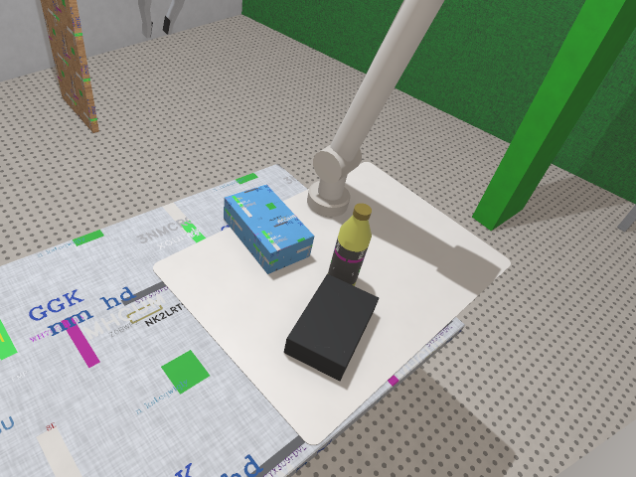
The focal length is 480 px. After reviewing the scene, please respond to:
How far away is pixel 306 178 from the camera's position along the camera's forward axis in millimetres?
2336

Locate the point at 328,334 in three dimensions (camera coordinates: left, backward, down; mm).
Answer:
(-17, -781, 156)

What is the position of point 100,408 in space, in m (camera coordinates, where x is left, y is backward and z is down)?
(0.309, -0.682, 0.242)

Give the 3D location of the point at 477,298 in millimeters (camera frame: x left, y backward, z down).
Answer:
(-651, -1959, 245)

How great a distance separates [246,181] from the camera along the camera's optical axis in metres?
1.096

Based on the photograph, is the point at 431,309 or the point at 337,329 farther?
the point at 431,309

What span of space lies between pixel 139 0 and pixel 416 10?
2.146ft

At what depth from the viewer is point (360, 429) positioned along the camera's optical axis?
148.3 cm

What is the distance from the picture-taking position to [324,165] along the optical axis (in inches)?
38.43

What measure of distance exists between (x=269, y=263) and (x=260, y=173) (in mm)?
314

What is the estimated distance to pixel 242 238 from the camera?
3.097ft

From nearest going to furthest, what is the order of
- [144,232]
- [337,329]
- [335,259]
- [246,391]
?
[246,391]
[337,329]
[335,259]
[144,232]

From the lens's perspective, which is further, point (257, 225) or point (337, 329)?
point (257, 225)

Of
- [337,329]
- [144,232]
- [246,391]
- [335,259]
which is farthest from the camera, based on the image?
[144,232]

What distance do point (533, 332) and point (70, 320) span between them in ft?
5.514

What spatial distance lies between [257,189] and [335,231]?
0.186 metres

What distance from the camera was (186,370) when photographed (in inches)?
29.35

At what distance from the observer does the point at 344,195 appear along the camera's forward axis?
106.0 centimetres

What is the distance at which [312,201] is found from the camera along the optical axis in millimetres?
1041

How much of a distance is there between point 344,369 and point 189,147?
6.099 feet

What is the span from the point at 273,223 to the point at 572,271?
1772 mm

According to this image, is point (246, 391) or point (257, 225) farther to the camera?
point (257, 225)

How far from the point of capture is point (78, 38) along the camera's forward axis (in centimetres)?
199.0
